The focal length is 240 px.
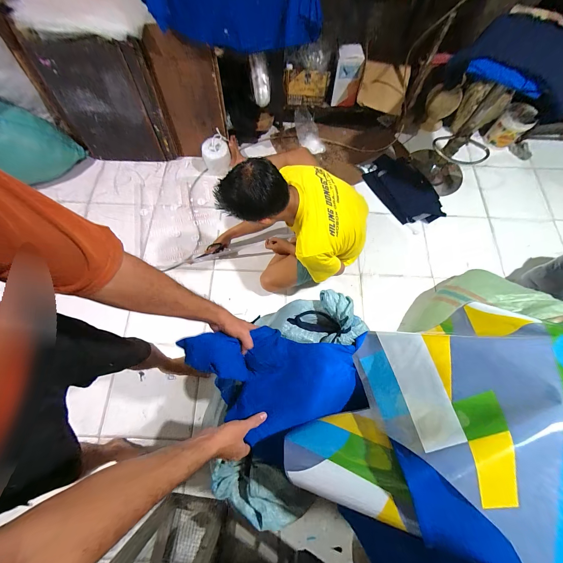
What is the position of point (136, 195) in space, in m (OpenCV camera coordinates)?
(-0.910, -0.542, 1.502)

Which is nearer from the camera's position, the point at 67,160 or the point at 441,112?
the point at 67,160

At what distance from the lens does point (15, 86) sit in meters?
1.244

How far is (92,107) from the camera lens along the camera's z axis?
130.5 centimetres

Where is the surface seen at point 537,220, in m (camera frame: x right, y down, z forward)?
(1.628, -0.387, 1.522)

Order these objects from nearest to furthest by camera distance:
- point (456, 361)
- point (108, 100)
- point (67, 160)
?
point (456, 361)
point (108, 100)
point (67, 160)

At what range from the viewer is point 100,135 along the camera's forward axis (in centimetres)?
144.5

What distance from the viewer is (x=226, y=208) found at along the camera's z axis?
77.3 cm

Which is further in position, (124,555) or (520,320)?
(124,555)

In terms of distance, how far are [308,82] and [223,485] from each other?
1.862 metres

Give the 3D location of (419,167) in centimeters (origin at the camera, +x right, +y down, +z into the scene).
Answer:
(89.6, -74.4, 155.9)

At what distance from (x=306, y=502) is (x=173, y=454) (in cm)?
34.1

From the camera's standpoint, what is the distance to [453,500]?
1.005 ft

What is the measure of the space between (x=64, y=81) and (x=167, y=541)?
2220mm

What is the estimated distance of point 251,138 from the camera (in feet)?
5.631

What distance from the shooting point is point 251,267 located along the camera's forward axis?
132.7 centimetres

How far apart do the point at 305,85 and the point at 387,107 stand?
544 millimetres

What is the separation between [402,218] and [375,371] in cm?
119.8

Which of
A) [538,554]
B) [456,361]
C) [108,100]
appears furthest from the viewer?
[108,100]

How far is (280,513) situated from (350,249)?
89.5 cm

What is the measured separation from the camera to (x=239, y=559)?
3.014 ft

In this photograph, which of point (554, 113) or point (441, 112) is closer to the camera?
point (554, 113)

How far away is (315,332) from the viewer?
67.2 centimetres
